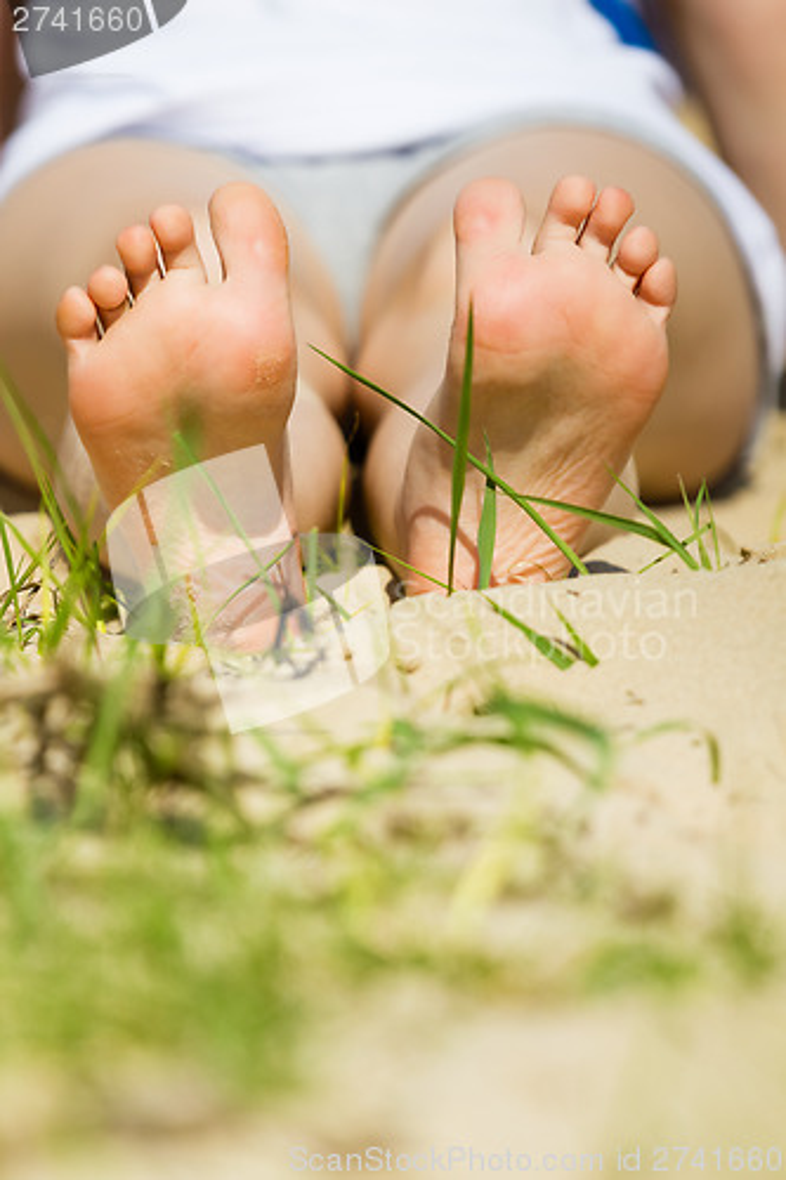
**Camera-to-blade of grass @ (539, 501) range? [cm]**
Approximately 68.7 cm

